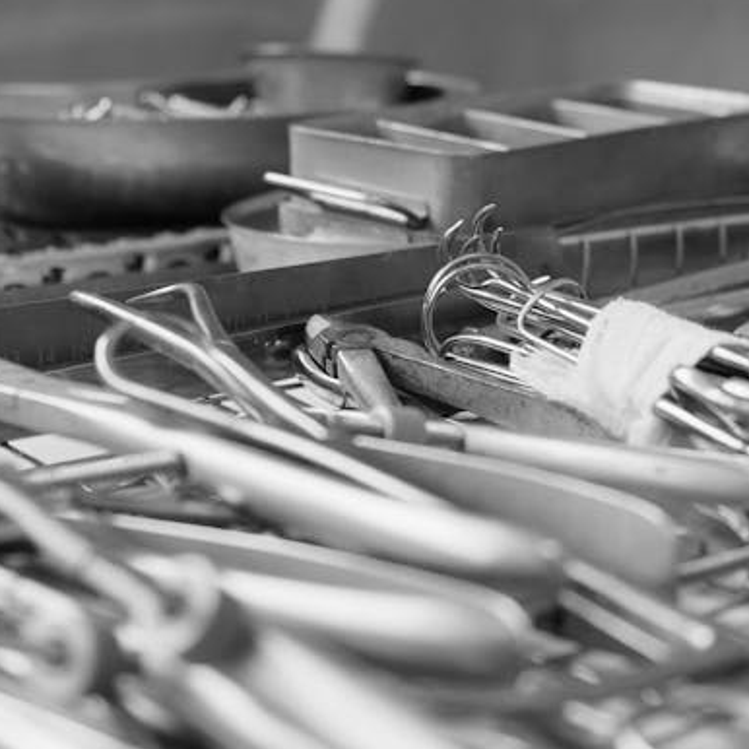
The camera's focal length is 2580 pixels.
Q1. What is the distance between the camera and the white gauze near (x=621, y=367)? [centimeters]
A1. I'd say 79.1 centimetres.

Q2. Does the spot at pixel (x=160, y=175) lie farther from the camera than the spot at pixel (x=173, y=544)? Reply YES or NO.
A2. YES

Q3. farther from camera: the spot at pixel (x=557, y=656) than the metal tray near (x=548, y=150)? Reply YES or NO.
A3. NO

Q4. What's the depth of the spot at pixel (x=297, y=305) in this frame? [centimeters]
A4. 91.9 centimetres, roughly.

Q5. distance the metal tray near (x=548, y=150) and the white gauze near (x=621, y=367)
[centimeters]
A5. Roughly 23.2 centimetres.

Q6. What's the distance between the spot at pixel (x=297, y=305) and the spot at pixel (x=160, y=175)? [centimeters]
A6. That's roughly 25.0 centimetres.

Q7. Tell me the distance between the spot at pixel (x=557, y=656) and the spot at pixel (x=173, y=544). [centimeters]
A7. 10.5 centimetres

